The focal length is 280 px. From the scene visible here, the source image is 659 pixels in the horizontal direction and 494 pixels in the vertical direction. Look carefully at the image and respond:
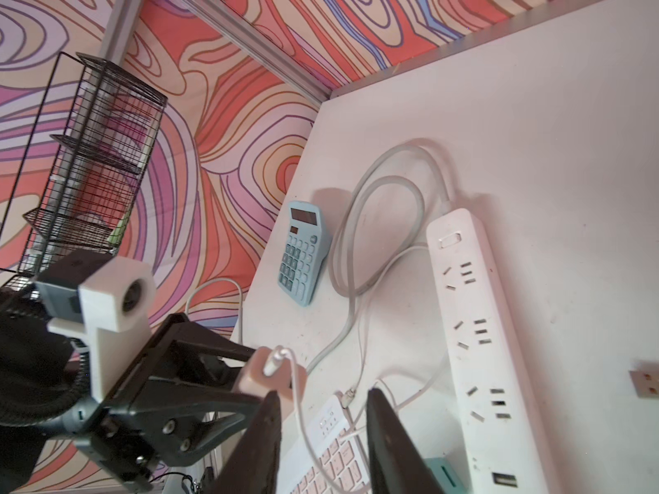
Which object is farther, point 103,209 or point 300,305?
point 103,209

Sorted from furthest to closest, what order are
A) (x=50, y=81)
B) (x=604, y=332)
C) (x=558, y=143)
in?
(x=50, y=81), (x=558, y=143), (x=604, y=332)

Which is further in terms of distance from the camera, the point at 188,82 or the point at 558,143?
the point at 188,82

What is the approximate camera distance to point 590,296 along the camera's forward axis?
6.87 inches

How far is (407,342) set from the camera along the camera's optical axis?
0.270 m

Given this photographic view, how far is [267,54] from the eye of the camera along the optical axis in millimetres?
570

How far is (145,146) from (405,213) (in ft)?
1.590

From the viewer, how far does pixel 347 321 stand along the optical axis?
0.336m

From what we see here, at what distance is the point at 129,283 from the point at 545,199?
292 millimetres

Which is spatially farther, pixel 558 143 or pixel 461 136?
pixel 461 136

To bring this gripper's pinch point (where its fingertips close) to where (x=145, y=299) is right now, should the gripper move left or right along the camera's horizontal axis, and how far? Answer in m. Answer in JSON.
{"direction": "left", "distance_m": 0.121}

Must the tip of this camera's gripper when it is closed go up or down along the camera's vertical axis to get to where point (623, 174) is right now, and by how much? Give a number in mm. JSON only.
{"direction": "up", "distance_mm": 94}

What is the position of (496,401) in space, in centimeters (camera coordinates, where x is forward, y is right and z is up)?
(17.6, 10.5, -9.1)

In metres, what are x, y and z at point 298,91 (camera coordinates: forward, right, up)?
(0.636, -0.072, 0.336)

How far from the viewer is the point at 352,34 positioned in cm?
44.1

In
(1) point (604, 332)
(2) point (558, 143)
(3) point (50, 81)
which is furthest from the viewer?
(3) point (50, 81)

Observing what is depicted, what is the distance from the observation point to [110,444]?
0.177m

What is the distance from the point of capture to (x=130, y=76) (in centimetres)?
41.4

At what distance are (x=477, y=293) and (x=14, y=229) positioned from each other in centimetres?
71.5

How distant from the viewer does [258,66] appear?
59.1cm

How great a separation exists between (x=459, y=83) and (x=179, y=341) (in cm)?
37.8

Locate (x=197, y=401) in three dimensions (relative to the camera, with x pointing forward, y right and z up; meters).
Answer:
(0.181, -0.087, -0.095)

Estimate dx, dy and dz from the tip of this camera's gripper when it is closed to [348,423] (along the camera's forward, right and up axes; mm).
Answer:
(199, 21, -125)

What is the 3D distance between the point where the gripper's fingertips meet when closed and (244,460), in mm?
36

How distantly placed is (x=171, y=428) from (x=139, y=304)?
0.083 m

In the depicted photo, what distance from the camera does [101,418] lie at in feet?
0.578

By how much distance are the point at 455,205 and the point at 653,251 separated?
13.5 centimetres
